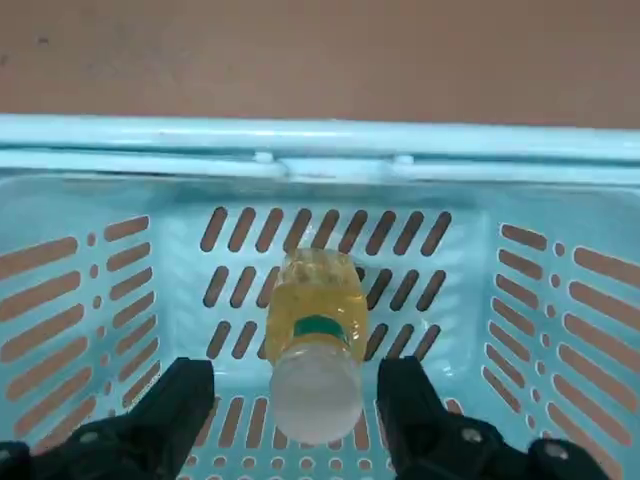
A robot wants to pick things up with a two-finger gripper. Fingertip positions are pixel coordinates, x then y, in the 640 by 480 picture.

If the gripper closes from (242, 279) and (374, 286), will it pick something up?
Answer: No

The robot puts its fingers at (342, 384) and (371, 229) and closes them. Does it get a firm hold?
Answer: No

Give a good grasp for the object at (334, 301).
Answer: [[236, 357], [396, 370]]

